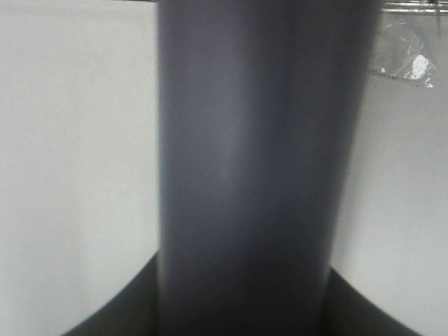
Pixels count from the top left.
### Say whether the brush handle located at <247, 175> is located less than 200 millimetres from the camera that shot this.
yes

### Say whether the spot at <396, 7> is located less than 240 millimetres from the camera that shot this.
yes

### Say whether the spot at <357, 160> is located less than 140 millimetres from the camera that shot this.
no

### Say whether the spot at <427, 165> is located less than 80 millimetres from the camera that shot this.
no

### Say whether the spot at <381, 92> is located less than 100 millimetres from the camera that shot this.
no

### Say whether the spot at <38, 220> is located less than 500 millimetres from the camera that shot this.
yes

